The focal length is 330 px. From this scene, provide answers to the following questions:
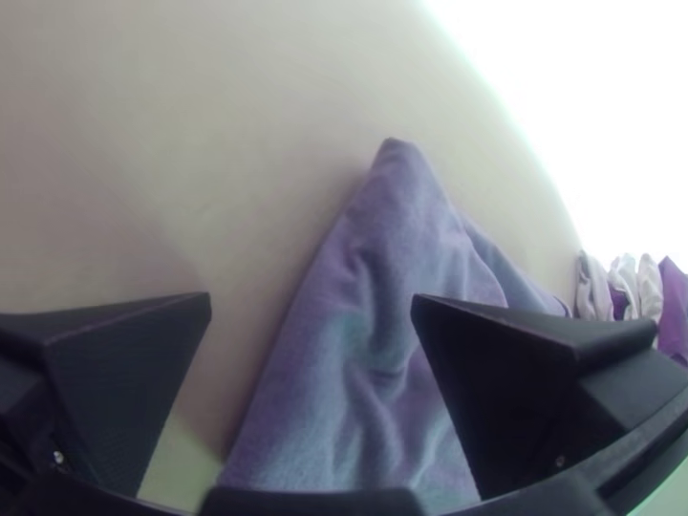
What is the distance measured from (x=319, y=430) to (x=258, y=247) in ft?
0.23

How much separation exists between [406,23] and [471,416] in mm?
261

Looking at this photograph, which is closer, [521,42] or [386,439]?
[386,439]

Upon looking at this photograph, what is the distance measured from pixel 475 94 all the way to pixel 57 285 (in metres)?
0.32

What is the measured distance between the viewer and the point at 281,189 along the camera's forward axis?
129 mm

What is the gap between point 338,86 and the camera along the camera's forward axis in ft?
0.51

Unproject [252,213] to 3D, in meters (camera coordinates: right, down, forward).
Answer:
(-0.035, -0.017, 0.120)

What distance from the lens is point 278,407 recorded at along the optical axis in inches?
3.53

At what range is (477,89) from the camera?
0.26m

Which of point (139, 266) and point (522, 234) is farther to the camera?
point (522, 234)

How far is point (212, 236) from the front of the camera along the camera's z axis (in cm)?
11.0

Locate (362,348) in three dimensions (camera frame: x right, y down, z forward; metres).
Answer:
(0.007, 0.031, 0.109)

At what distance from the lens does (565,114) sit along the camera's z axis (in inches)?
16.29

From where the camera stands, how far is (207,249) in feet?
0.36

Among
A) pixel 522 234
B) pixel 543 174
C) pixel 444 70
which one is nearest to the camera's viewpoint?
pixel 444 70

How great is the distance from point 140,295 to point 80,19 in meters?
0.12

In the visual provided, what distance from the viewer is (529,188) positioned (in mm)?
293

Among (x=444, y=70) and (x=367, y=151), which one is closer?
(x=367, y=151)

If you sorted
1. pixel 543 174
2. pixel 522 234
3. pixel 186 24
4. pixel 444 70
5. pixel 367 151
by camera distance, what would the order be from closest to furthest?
pixel 186 24, pixel 367 151, pixel 444 70, pixel 522 234, pixel 543 174

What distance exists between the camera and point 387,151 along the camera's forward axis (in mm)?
132

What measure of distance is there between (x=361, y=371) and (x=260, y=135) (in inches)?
3.91

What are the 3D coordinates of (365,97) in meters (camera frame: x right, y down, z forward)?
(0.013, -0.087, 0.165)

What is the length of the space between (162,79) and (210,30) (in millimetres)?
38
